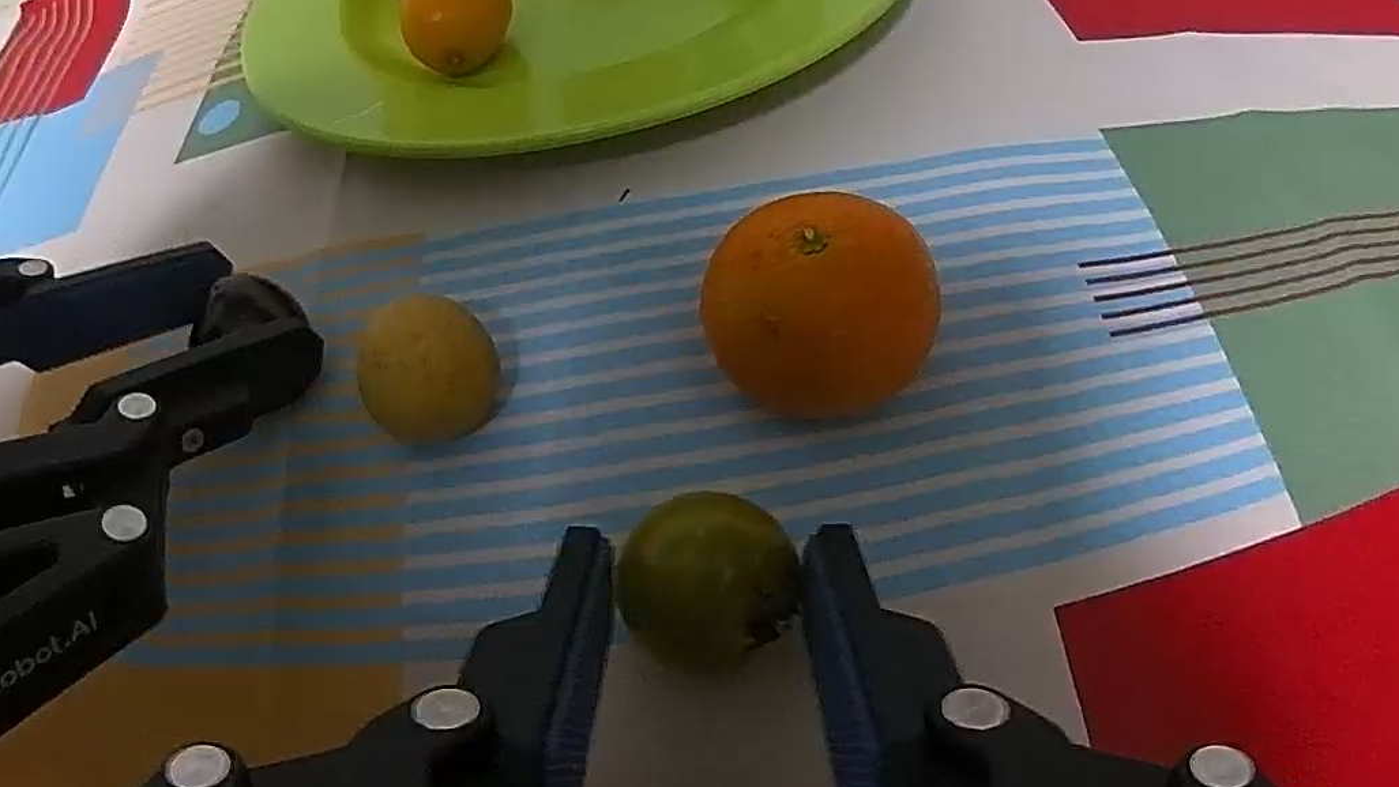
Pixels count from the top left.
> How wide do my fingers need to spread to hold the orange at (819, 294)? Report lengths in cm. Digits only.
4.1
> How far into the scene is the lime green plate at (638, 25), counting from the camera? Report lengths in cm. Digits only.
22.6
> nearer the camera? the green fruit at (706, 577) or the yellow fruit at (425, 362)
green fruit
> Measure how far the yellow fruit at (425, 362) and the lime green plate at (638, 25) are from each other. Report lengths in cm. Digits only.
12.7
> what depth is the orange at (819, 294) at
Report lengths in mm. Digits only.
133
